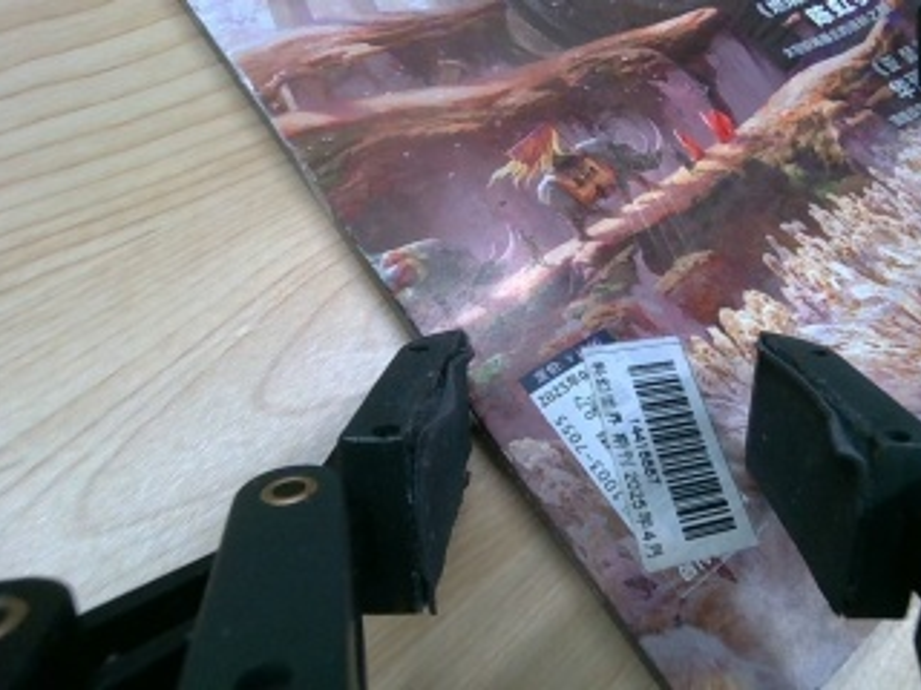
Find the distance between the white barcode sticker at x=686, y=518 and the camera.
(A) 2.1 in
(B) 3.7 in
(B)
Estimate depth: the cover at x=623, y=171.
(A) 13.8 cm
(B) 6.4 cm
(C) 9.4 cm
(A)
